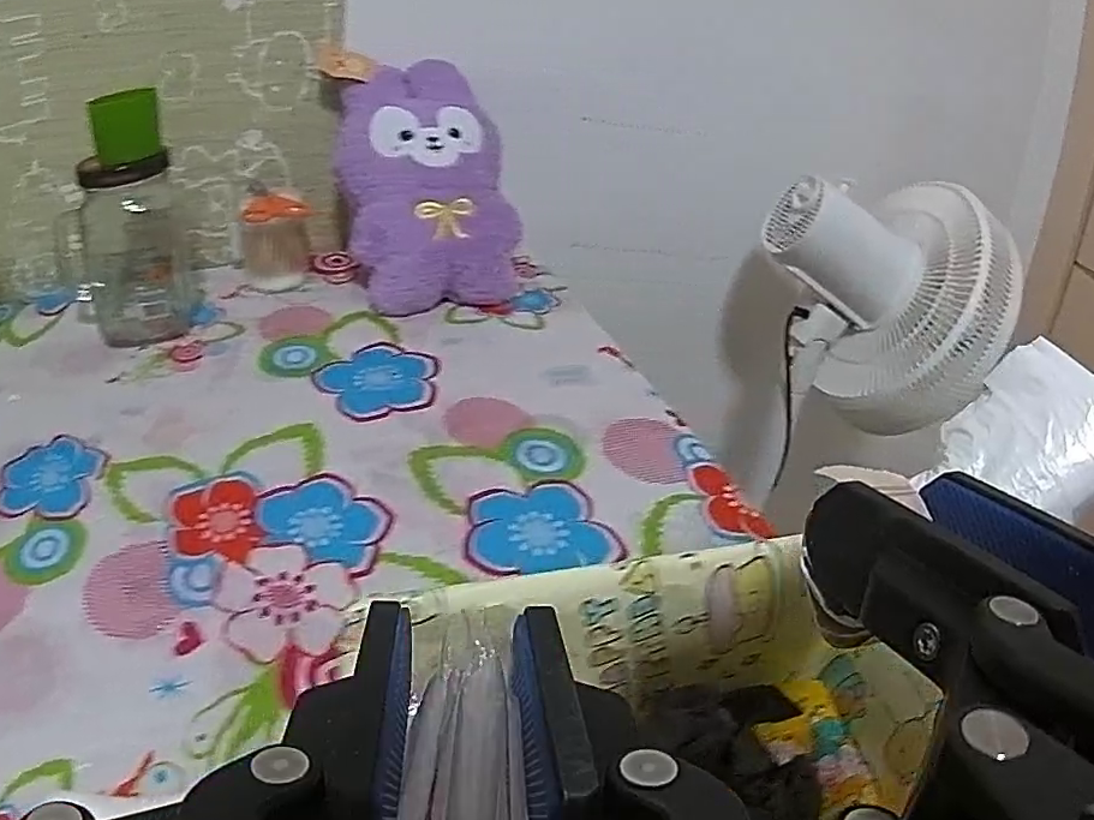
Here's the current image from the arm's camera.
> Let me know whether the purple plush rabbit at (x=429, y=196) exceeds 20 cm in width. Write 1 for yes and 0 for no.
0
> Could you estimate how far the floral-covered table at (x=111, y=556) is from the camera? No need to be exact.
Somewhere near 35 cm.
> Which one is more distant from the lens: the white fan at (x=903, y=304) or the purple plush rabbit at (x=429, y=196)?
That's the white fan.
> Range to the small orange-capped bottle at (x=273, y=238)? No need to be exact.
57 cm or so.
